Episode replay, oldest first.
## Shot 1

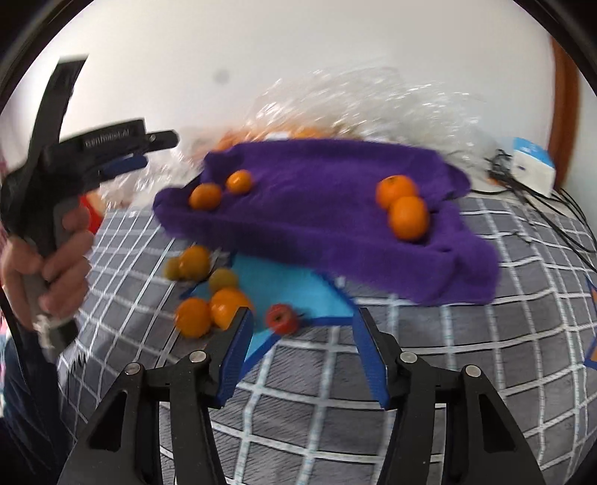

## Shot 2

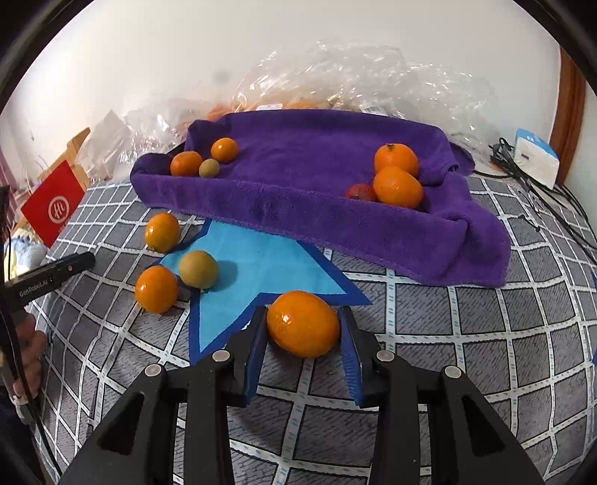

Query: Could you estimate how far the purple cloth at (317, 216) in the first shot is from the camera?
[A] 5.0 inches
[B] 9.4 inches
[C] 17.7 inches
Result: B
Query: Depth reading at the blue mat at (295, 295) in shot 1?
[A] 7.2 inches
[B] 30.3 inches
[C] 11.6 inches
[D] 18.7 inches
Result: A
